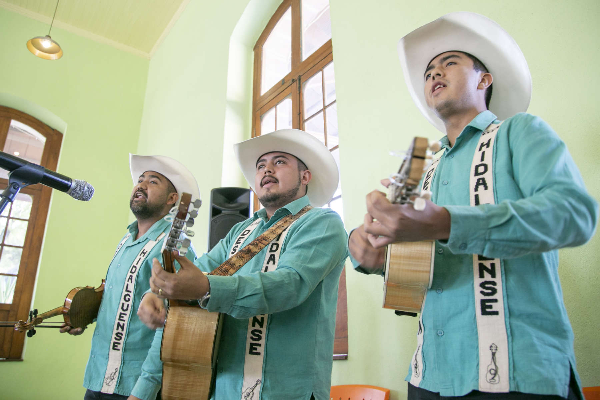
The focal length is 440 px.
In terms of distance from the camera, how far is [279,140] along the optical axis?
2.11m

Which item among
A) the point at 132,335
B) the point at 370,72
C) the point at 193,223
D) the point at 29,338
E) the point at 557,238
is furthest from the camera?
the point at 29,338

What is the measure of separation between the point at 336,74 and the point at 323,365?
6.80 ft

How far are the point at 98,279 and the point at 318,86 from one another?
3916 millimetres

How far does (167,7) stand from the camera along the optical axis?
641 centimetres

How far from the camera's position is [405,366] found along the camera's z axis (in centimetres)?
202

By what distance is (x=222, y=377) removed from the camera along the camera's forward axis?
4.97ft

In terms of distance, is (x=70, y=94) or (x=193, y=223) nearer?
(x=193, y=223)

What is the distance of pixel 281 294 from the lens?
140 centimetres

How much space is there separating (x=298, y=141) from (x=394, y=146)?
0.58 meters

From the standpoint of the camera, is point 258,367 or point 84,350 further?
point 84,350

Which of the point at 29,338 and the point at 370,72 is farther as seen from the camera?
the point at 29,338

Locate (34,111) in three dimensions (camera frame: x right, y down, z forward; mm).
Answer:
(-3701, -1238, 6090)

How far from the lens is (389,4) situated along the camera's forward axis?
2.65 m

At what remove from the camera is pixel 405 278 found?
1.17 meters

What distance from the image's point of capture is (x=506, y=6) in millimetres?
1991

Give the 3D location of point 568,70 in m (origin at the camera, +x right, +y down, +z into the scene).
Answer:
(1.04, -0.50, 1.69)

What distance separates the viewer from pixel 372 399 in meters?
2.05

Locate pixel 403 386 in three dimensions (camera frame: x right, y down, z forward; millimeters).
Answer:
(475, 859, 2012)

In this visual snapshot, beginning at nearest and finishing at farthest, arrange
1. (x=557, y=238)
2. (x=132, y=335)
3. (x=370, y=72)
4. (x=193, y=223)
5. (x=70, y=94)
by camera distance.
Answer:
(x=557, y=238) < (x=193, y=223) < (x=132, y=335) < (x=370, y=72) < (x=70, y=94)

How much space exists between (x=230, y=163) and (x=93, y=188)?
2.34 m

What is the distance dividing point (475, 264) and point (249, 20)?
14.3 ft

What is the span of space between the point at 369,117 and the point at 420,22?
579 mm
